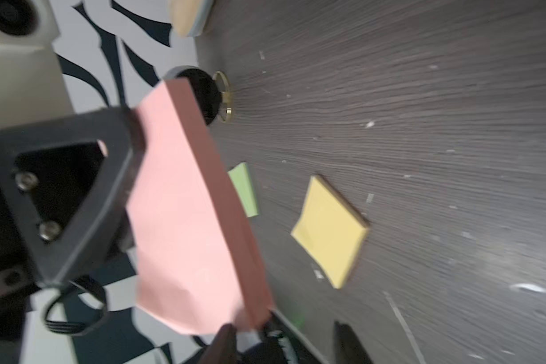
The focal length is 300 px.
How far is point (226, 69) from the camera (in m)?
0.448
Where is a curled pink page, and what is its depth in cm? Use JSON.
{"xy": [203, 287], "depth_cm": 9.9}
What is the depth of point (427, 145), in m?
0.197
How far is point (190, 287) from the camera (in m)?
0.103
